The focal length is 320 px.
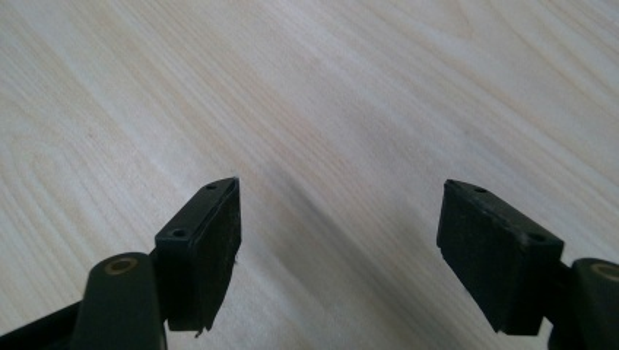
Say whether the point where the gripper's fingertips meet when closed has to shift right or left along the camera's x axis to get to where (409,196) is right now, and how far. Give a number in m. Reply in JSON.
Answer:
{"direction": "right", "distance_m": 0.031}

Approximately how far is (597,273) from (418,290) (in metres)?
0.065

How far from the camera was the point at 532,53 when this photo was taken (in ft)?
0.423

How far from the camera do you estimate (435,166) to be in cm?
12.5

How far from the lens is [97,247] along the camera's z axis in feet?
0.421

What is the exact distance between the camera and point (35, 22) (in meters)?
0.145

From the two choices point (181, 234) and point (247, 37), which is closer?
point (181, 234)

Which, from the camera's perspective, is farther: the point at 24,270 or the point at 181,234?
the point at 24,270

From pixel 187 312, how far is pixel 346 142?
0.085 metres

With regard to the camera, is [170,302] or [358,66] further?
[358,66]

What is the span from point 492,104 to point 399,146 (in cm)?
4.2

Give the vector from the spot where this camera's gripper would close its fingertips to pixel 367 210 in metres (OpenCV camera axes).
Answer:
(0.014, 0.008, 0.012)

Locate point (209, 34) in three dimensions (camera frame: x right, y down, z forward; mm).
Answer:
(-44, -62, 139)

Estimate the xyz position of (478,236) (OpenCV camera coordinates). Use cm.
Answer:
(4.2, 1.5, 7.8)

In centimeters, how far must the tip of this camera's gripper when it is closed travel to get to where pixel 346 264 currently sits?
3.0

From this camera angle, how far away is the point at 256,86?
134mm

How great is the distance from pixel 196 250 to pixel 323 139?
7.7 cm

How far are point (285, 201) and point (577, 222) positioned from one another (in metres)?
0.112

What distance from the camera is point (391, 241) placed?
0.401 ft

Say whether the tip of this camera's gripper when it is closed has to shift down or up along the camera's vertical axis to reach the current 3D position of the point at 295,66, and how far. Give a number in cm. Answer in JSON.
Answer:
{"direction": "up", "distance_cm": 5.2}

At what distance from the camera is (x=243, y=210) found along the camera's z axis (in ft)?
0.419

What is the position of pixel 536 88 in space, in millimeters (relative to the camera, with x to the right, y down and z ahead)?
(92, -35, 127)

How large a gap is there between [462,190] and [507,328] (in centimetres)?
3.4

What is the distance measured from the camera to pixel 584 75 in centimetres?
12.7

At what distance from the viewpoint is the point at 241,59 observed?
0.136 metres
